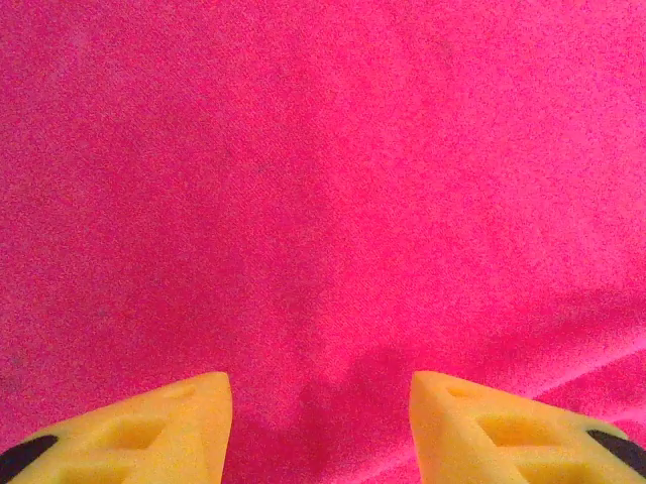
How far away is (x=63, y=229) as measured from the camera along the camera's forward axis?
0.277 feet

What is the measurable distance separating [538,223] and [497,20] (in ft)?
0.214

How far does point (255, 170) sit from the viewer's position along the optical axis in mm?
96

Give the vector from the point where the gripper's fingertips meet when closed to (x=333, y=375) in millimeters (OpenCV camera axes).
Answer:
(4, 4, 25)

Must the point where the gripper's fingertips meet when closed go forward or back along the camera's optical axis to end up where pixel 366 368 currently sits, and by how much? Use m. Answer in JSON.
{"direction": "forward", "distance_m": 0.029}

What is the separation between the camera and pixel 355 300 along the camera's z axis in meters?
0.116

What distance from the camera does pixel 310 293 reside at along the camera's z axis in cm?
11.0

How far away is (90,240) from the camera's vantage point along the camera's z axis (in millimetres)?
87

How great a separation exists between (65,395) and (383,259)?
8.9 centimetres

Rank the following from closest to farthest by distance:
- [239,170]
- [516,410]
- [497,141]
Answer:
1. [516,410]
2. [239,170]
3. [497,141]

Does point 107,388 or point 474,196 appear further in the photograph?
point 474,196

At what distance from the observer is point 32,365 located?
0.295 feet

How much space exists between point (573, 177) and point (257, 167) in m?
0.109

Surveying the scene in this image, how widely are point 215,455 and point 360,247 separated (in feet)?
0.205

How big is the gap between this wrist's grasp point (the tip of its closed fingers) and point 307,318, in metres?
0.024

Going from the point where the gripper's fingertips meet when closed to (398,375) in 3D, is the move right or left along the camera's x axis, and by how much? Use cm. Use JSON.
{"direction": "right", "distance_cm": 2.5}

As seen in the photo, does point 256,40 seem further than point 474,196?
No

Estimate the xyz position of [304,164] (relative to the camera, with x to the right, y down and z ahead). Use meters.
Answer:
(-0.003, -0.020, 0.100)

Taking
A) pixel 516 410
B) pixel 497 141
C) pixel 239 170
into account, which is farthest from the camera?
pixel 497 141

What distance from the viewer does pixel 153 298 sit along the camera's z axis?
95mm

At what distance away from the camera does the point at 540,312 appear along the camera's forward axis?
0.141 meters

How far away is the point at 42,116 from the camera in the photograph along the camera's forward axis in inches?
3.05

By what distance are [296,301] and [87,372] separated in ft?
0.177

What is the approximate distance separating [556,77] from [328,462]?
0.139 metres

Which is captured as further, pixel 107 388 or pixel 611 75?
pixel 611 75

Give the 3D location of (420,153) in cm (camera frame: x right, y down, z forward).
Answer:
(2.9, -2.5, 11.1)

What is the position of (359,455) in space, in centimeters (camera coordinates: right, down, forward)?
(1.3, 6.7, 12.4)
